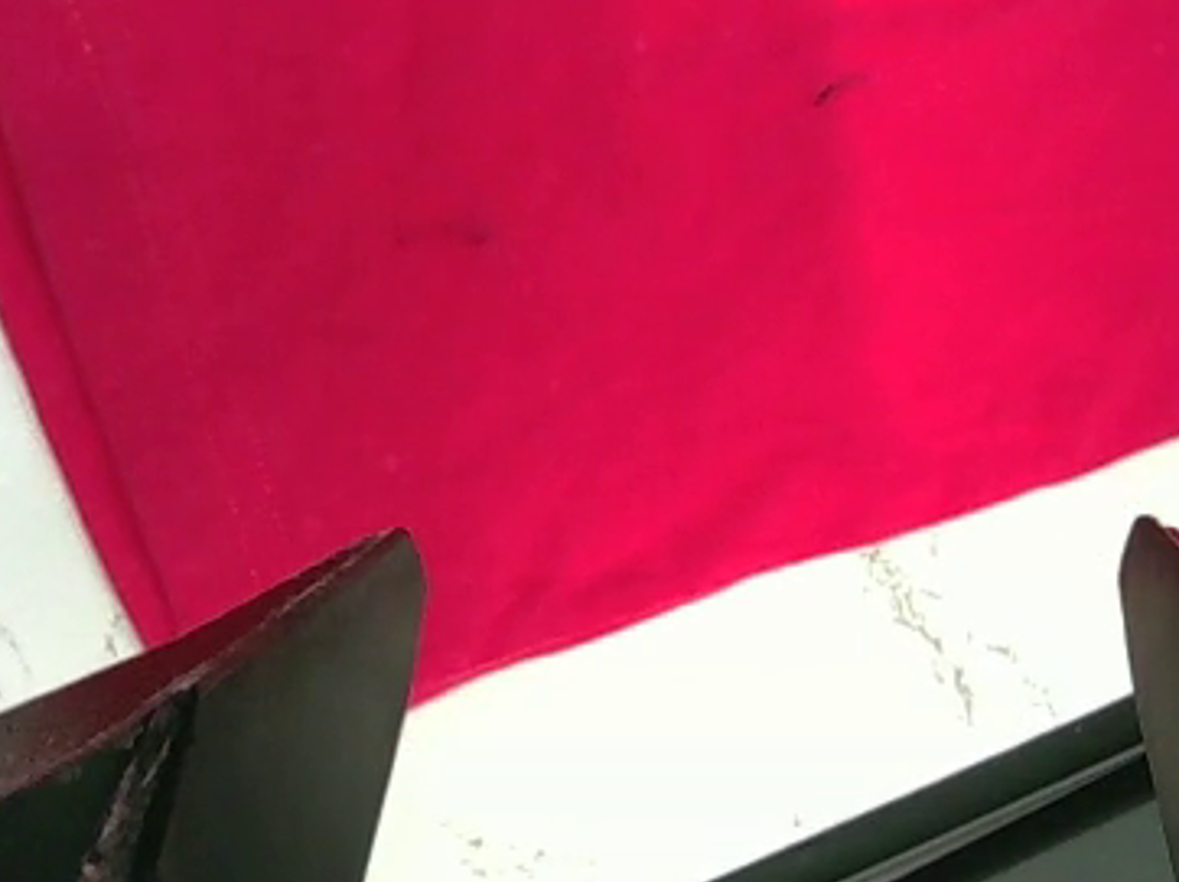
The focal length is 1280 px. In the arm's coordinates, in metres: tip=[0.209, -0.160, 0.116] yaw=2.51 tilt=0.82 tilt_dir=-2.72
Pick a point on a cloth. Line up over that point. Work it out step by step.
Cloth: pixel (639, 105)
Spot straight below the gripper: (510, 408)
Gap right in the image ≈ 0.027 m
Gap up in the image ≈ 0.057 m
Image right, in the arm's axes = (cos(yaw), sin(yaw)) = (cos(2.51), sin(2.51)) = (-0.807, 0.590)
Image up, in the arm's axes = (-sin(yaw), cos(yaw)) = (-0.590, -0.807)
Move = gap right * image right + gap up * image up = 0.027 * (-0.807, 0.590) + 0.057 * (-0.590, -0.807) = (-0.055, -0.030) m
New position = tip + move = (0.209, -0.160) + (-0.055, -0.030) = (0.154, -0.190) m
Distance to move = sqrt((-0.055)^2 + (-0.030)^2) = 0.063 m
Lined up to begin with (within 0.02 m)? 0.063 >= 0.02, so no
